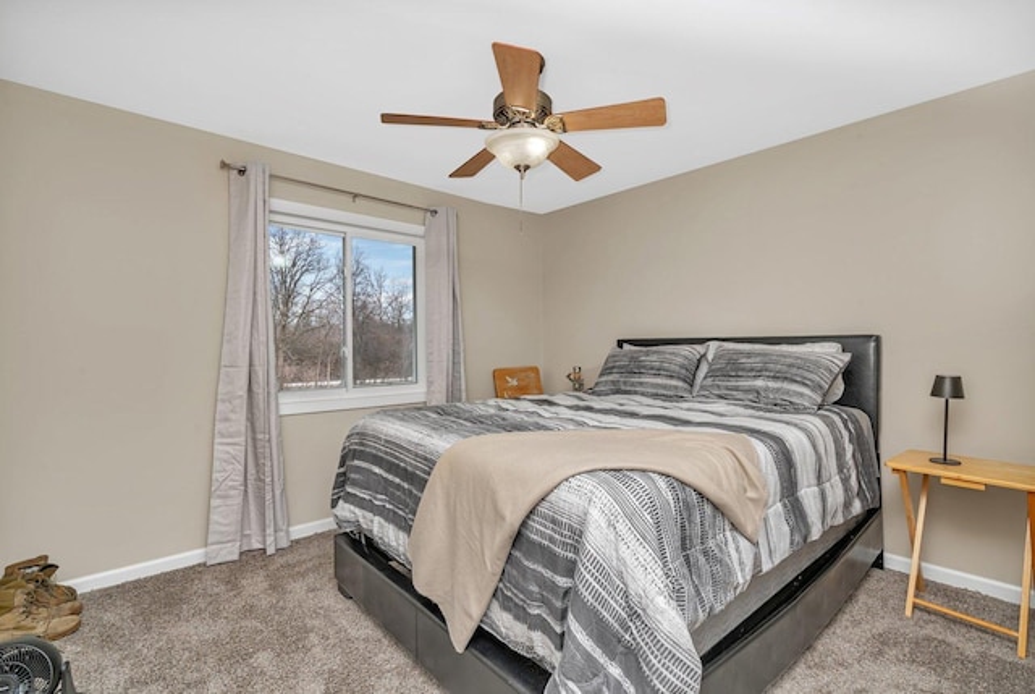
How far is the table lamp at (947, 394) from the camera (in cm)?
215.2
